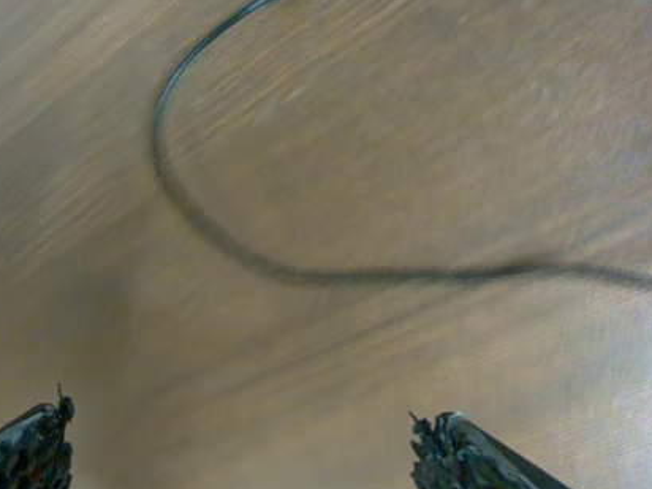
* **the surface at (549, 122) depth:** 0.307 m.
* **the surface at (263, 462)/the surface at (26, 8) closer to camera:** The surface at (263, 462).
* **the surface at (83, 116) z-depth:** 0.378 m.
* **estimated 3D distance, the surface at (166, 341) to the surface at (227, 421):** 0.068 m.
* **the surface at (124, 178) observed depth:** 0.365 m.
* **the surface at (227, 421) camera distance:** 0.330 m.
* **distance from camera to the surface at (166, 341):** 0.345 m.
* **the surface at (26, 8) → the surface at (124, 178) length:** 0.187 m.
